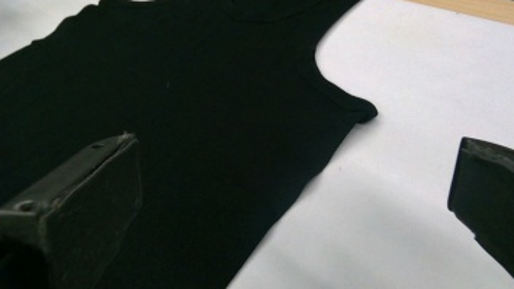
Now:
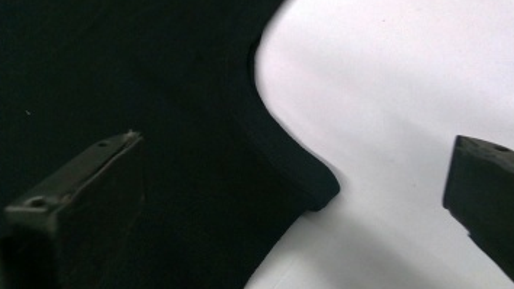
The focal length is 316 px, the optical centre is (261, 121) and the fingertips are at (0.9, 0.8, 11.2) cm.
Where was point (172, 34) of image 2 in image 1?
[257, 46]
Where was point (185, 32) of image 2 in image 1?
[266, 45]
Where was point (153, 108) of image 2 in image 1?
[252, 81]
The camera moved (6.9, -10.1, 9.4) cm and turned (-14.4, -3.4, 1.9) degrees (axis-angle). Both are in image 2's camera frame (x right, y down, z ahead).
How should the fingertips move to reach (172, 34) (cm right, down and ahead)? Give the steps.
Same point in image 1: (257, 46)
Lens distortion: small
With the camera's turn undone = (257, 46) rotated by (14.4, 3.4, -1.9) degrees = (272, -46)
Shift in x = 272 - 172 = 100 px
Pixels from centre = 272 - 261 = 11 px
Depth = (focal length * move right - pixels from centre * move ahead) / shift = (316 * 6.9 - 11 * 9.4) / 100 = (2180.4 - 103.4) / 100 = 2077 / 100 = 20.8 cm
Right of the camera = (x - centre x) * depth / focal length = (172 - 261) * 20.8 / 316 = -5.9 cm
Down from the camera = (y - centre y) * depth / focal length = (34 - 121) * 20.8 / 316 = -5.7 cm
Offset = (right, down, depth) - fingertips = (-5.9, -5.7, 20.8) - (0.9, 0.8, 11.2) = (-6.8, -6.5, 9.6) cm
If I closed now, would that point be between the fingertips? no
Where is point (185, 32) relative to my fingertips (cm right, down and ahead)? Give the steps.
Same point in image 1: (266, 45)
Lens distortion: small
With the camera's turn undone = (266, 45) rotated by (14.4, 3.4, -1.9) degrees = (282, -47)
Shift in x = 282 - 185 = 97 px
Pixels from centre = 282 - 261 = 21 px
Depth = (focal length * move right - pixels from centre * move ahead) / shift = (316 * 6.9 - 21 * 9.4) / 97 = (2180.4 - 197.4) / 97 = 1983 / 97 = 20.4 cm
Right of the camera = (x - centre x) * depth / focal length = (185 - 261) * 20.4 / 316 = -4.9 cm
Down from the camera = (y - centre y) * depth / focal length = (32 - 121) * 20.4 / 316 = -5.7 cm
Offset = (right, down, depth) - fingertips = (-4.9, -5.7, 20.4) - (0.9, 0.8, 11.2) = (-5.8, -6.5, 9.2) cm
If I closed now, would that point be between the fingertips? no
